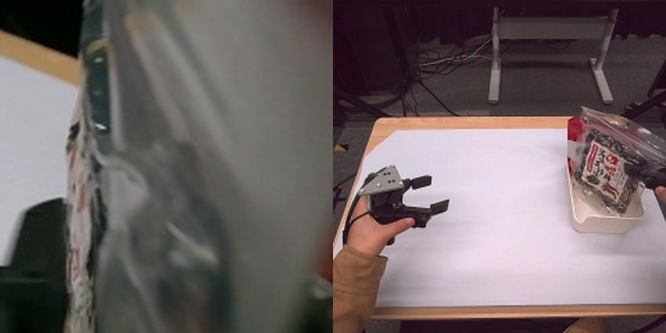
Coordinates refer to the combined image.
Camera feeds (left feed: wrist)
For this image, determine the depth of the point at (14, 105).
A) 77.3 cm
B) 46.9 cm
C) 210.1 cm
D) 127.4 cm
B) 46.9 cm
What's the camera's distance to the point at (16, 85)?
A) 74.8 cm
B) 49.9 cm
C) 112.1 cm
B) 49.9 cm
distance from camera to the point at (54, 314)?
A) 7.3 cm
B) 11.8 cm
A) 7.3 cm
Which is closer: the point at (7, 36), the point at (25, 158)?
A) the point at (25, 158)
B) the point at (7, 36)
A) the point at (25, 158)
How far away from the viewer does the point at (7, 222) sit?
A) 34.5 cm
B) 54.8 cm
A) 34.5 cm
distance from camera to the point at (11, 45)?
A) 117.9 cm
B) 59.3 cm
B) 59.3 cm
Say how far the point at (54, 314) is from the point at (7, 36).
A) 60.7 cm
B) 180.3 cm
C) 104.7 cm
A) 60.7 cm
